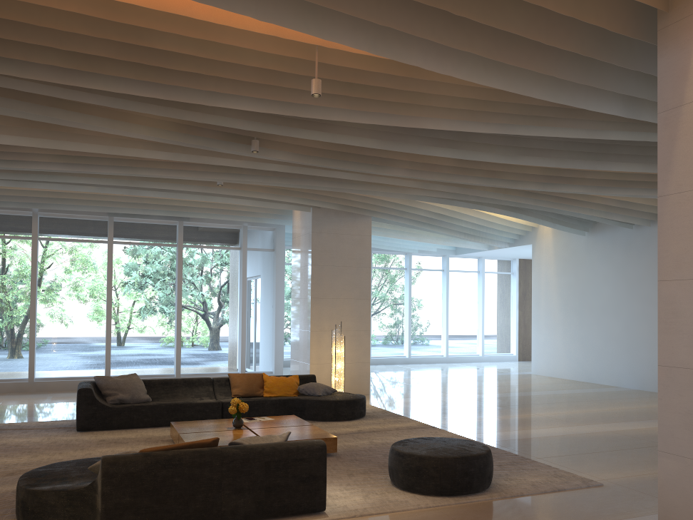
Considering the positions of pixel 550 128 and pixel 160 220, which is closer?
pixel 550 128

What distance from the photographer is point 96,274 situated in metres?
13.1

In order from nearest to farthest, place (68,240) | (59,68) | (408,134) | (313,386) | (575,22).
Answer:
(575,22), (59,68), (408,134), (313,386), (68,240)

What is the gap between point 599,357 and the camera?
1452 centimetres

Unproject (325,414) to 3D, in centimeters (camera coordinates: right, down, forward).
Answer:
(-31, 225, 910)

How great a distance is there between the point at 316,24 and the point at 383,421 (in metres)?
6.20

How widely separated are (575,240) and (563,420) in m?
7.11

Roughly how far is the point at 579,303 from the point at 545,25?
11525mm

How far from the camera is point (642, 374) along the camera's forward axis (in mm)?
13325

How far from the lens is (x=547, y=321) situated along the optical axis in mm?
16257

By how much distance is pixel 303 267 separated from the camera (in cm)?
1247

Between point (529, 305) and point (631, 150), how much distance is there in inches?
555

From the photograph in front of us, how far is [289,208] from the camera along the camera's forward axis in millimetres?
11813

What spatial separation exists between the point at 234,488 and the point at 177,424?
10.8 ft

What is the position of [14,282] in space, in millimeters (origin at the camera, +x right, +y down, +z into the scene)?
(-6480, 454, 12534)

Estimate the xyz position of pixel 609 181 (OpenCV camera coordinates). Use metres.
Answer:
(4.03, -1.20, 9.67)

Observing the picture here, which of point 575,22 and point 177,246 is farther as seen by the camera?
point 177,246

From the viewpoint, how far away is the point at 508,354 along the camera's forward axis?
21.3 metres

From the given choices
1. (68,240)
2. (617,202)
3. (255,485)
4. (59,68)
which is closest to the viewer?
(255,485)

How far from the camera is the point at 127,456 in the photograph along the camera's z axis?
4.45 m

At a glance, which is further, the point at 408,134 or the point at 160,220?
the point at 160,220

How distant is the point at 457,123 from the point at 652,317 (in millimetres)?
8895

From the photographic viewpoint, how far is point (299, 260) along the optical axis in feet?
41.7
